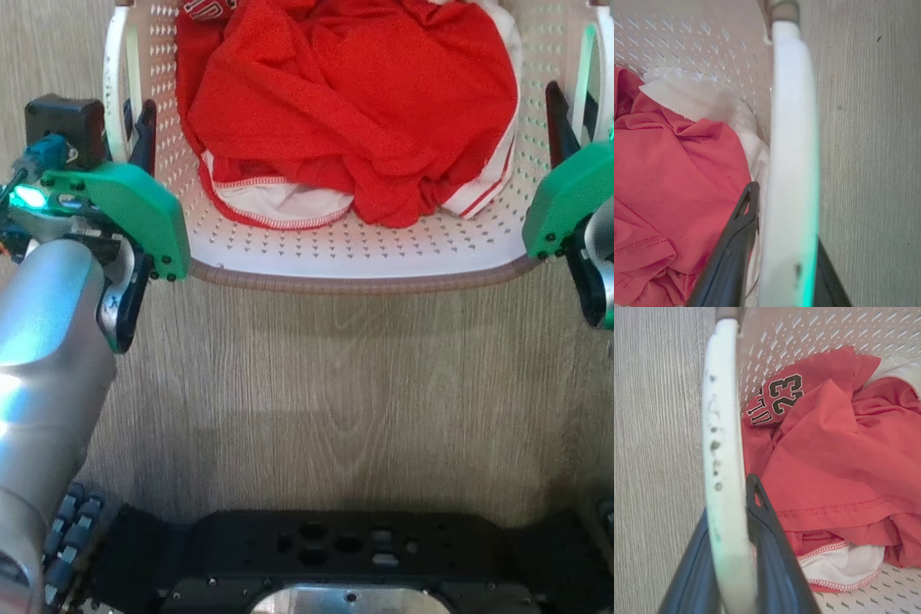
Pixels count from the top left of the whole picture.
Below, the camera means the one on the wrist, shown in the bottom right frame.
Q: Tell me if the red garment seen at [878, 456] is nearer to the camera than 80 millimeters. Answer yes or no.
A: no
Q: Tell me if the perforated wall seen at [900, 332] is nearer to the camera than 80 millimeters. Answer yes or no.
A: no
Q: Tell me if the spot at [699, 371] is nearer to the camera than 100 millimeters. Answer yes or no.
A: no
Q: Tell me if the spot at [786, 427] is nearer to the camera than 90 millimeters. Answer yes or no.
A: no
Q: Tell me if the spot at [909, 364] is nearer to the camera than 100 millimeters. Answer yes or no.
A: no
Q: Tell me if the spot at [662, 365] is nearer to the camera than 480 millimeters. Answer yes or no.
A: yes
